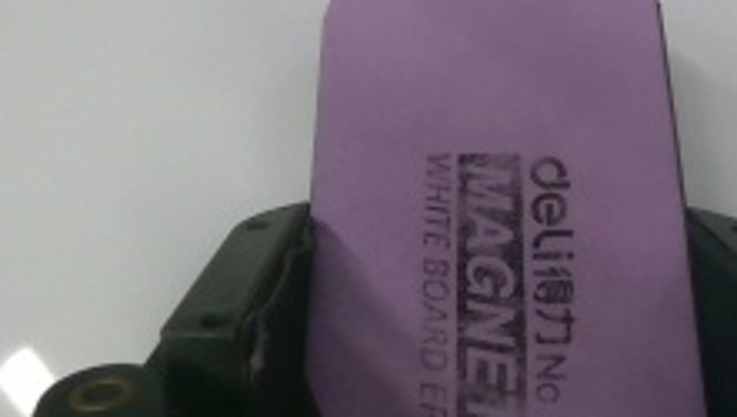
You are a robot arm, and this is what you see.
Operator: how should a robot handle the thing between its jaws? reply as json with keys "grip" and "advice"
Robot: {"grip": "opposite long sides", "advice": "close gently and evenly so it doesn't get squashed or twist"}
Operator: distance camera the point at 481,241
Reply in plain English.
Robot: I'd estimate 8.3 cm.
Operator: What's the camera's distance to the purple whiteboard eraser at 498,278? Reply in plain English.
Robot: Roughly 8.2 cm from the viewpoint.
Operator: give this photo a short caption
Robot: purple eraser between dark gripper jaws
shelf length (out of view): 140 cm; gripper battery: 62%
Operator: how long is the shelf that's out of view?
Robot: the shelf is 140 cm long.
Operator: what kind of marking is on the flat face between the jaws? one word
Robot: text
